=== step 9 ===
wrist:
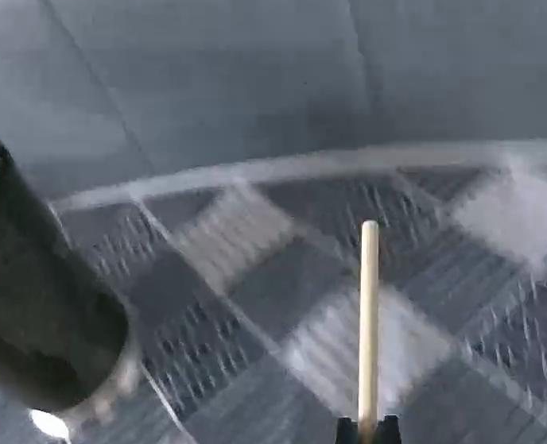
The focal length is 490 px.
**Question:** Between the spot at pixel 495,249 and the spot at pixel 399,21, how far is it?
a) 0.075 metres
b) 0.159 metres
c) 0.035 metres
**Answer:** b

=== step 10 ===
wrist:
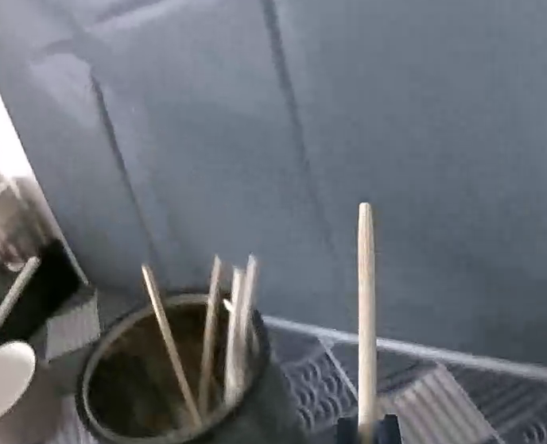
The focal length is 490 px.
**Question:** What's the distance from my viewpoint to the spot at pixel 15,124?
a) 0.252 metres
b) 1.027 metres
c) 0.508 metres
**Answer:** c

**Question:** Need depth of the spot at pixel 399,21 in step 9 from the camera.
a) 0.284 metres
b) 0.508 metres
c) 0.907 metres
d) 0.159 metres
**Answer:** a

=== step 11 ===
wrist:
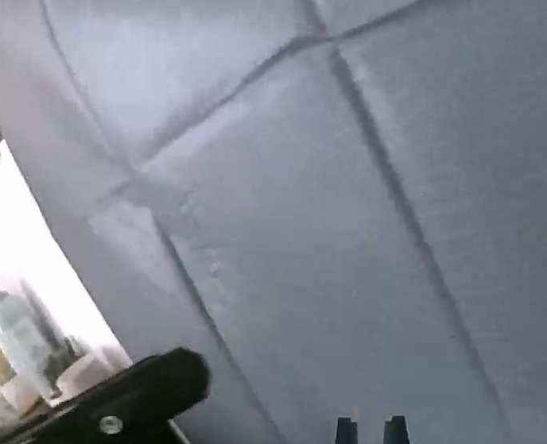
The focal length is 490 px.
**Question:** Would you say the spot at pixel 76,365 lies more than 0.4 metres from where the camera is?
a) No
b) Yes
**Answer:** b

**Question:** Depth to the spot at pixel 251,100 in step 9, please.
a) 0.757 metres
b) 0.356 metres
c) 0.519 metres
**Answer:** b

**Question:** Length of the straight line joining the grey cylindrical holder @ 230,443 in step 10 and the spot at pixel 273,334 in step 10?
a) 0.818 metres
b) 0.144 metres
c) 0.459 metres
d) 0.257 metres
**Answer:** d

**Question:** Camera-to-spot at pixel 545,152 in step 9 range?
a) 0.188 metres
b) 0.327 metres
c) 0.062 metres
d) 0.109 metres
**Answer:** b

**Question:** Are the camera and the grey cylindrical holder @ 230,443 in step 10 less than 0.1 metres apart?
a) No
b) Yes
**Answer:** a

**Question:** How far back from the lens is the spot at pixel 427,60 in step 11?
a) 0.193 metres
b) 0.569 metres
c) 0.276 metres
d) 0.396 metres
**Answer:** a

